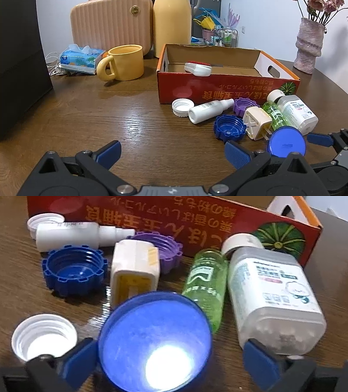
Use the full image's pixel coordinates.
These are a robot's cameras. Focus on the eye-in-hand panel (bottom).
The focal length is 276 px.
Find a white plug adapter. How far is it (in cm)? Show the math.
Location: (133, 271)
Edges: (110, 273), (160, 273)
Size in the image = 160 - 110 = 50 px
Actual size ≈ 3.3 cm
Depth = focal length × actual size / size in the image = 276 × 3.3 / 50 = 18.2 cm
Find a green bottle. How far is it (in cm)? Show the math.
Location: (206, 284)
Edges: (183, 286), (225, 292)
Size in the image = √((225 - 183)² + (292 - 286)²) = 42 px
Actual size ≈ 3.2 cm
Depth = focal length × actual size / size in the image = 276 × 3.2 / 42 = 21.0 cm
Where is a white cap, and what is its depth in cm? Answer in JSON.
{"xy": [43, 340], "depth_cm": 14.9}
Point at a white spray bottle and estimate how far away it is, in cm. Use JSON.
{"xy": [75, 235], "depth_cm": 24.1}
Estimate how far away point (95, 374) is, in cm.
14.8
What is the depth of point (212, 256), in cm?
23.1
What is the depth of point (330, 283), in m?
0.298
